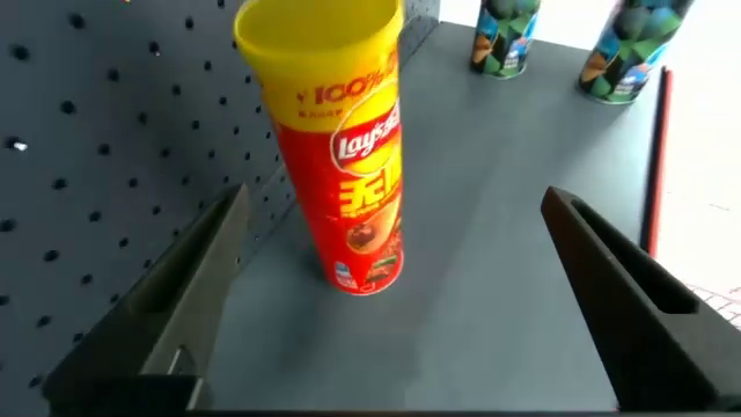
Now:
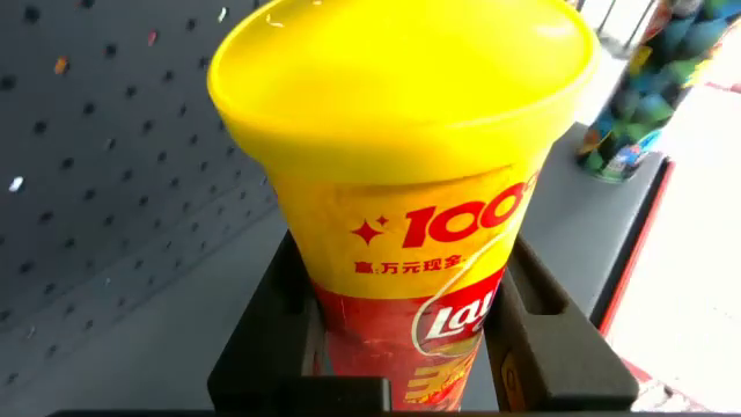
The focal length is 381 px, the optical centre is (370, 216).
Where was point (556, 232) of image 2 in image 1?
[582, 168]
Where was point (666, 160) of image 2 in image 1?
[664, 70]
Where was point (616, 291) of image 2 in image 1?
[655, 214]
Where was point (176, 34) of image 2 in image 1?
[170, 41]
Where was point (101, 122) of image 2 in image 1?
[115, 162]
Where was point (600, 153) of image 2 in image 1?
[606, 78]
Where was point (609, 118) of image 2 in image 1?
[614, 40]
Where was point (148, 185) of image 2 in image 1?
[175, 216]
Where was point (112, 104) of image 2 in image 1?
[122, 139]
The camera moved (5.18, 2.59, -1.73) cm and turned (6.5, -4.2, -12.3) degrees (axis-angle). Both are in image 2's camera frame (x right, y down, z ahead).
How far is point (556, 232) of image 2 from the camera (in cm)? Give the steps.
Match in image 1: (582, 168)
Lens distortion: small
With the camera's turn undone = (582, 168) rotated by (-6.5, 4.2, 12.3) degrees = (621, 261)
Disparity in x = 621 − 556 = 65 px
Pixels from centre = 621 − 370 = 251 px
Depth = (focal length × move right − pixels from centre × move ahead) ÷ disparity = (381 × 5.18 − 251 × (-1.73)) ÷ 65 = (1973.58 − (-434.23)) ÷ 65 = 2407.81 ÷ 65 = 37.0 cm
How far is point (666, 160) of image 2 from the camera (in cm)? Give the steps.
Match in image 1: (664, 70)
Lens distortion: small
With the camera's turn undone = (664, 70) rotated by (-6.5, 4.2, 12.3) degrees = (723, 180)
Disparity in x = 723 − 666 = 57 px
Pixels from centre = 723 − 370 = 353 px
Depth = (focal length × move right − pixels from centre × move ahead) ÷ disparity = (381 × 5.18 − 353 × (-1.73)) ÷ 57 = (1973.58 − (-610.69)) ÷ 57 = 2584.27 ÷ 57 = 45.3 cm
